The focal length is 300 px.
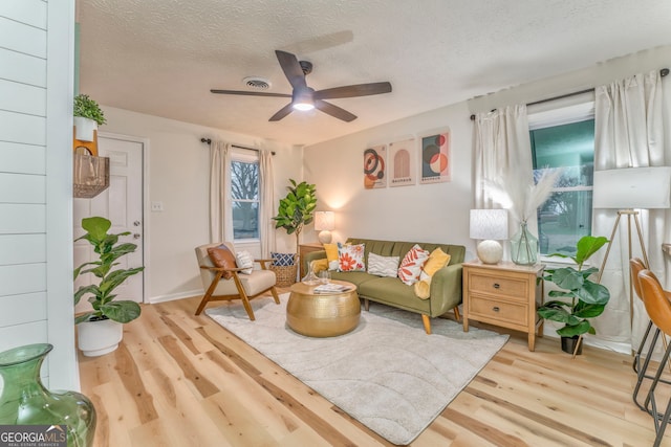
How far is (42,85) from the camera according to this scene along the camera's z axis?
43.1 inches

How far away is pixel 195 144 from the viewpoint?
13.8ft

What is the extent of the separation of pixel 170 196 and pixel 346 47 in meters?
3.05

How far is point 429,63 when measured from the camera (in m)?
2.52

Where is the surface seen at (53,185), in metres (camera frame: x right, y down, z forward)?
(-1.05, -0.14, 1.11)

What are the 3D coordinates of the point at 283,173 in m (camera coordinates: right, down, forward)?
(-0.91, -0.88, 5.19)

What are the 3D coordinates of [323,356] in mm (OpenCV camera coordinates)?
(-96, 1055, 2348)

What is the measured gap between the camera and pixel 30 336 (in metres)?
1.08

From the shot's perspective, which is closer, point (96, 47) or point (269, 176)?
point (96, 47)

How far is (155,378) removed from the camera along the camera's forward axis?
81.4 inches

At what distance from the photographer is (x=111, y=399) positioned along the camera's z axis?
1833mm

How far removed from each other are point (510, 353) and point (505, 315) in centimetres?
31

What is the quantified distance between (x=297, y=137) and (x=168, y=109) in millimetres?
1876

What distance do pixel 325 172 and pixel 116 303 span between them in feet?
11.2

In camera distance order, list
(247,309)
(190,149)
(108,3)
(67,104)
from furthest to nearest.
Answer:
1. (190,149)
2. (247,309)
3. (108,3)
4. (67,104)

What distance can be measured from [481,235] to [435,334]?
104cm

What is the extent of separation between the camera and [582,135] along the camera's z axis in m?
2.74

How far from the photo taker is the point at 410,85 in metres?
2.93

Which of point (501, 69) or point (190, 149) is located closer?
point (501, 69)

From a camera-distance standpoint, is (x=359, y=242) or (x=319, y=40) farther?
(x=359, y=242)

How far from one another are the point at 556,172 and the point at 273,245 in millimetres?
3898

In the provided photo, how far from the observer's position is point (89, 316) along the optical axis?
2416 mm

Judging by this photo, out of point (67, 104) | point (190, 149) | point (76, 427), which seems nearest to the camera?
point (76, 427)
